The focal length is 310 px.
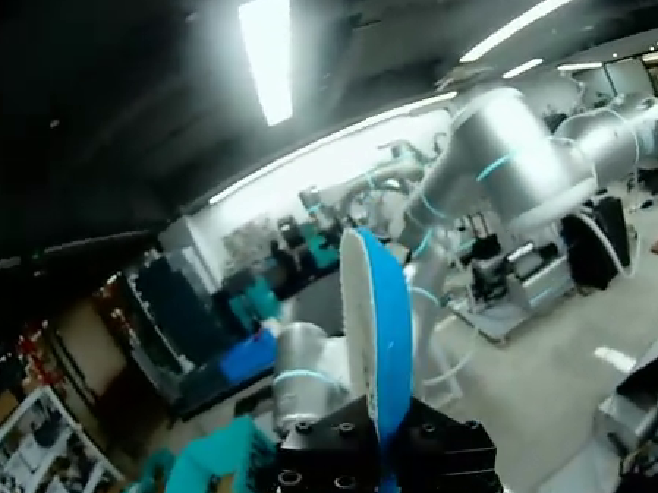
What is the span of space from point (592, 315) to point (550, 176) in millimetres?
1810

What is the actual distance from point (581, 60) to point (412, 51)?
424.3 cm

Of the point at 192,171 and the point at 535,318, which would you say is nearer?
the point at 535,318

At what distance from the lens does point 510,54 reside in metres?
4.64

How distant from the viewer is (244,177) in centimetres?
593.1

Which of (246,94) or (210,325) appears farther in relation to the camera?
(246,94)

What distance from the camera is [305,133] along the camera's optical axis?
19.340ft

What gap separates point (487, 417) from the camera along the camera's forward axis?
3.971 ft

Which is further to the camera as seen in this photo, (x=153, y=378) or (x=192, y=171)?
(x=192, y=171)

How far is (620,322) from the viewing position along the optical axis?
115.8 cm

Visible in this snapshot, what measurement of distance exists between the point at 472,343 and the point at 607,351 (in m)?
0.94

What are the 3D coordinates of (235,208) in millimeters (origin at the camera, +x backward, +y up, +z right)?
(-6222, 817, -1960)

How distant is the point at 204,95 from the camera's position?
3447 millimetres

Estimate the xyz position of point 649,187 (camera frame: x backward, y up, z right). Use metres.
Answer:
(-2.356, 1.019, 4.058)

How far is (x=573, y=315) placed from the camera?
148.2 centimetres

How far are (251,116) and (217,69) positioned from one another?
1.92 meters

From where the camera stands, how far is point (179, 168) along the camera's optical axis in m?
5.38

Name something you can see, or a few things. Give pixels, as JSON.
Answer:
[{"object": "insole", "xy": [380, 338]}]
